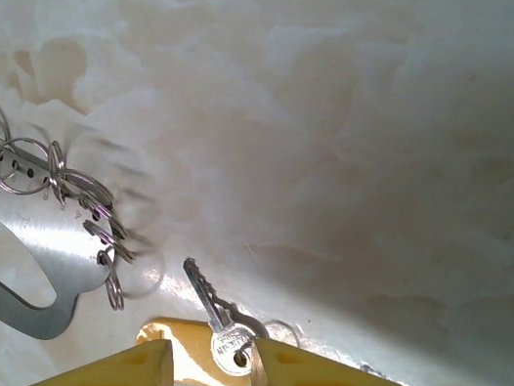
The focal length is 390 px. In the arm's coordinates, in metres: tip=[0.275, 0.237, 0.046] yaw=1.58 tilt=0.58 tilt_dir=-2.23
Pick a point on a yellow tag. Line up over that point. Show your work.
Yellow tag: at (191, 360)
Where the gripper would land: (262, 309)
Offset right in the image: about -0.026 m
Offset up in the image: about -0.023 m
Image right, in the arm's axes = (cos(yaw), sin(yaw)) = (cos(1.58), sin(1.58)) = (-0.009, 1.000)
Image up, in the arm's axes = (-sin(yaw), cos(yaw)) = (-1.000, -0.009)
Move = offset right * image right + offset up * image up = -0.026 * (-0.009, 1.000) + (-0.023) * (-1.000, -0.009) = (0.023, -0.026) m
New position = tip + move = (0.275, 0.237) + (0.023, -0.026) = (0.298, 0.211) m
Length of the move = sqrt(0.023^2 + (-0.026)^2) = 0.035 m
Lined up before the move (within 0.02 m)? 0.035 >= 0.02, so no
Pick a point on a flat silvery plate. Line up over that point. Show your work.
Flat silvery plate: at (68, 243)
Where the gripper would land: (262, 309)
Offset right in the image: about -0.083 m
Offset up in the image: about 0.016 m
Image right, in the arm's axes = (cos(yaw), sin(yaw)) = (cos(1.58), sin(1.58)) = (-0.009, 1.000)
Image up, in the arm's axes = (-sin(yaw), cos(yaw)) = (-1.000, -0.009)
Move = offset right * image right + offset up * image up = -0.083 * (-0.009, 1.000) + 0.016 * (-1.000, -0.009) = (-0.015, -0.083) m
New position = tip + move = (0.275, 0.237) + (-0.015, -0.083) = (0.260, 0.154) m
Length of the move = sqrt((-0.015)^2 + (-0.083)^2) = 0.084 m
Lined up before the move (within 0.02 m)? 0.084 >= 0.02, so no
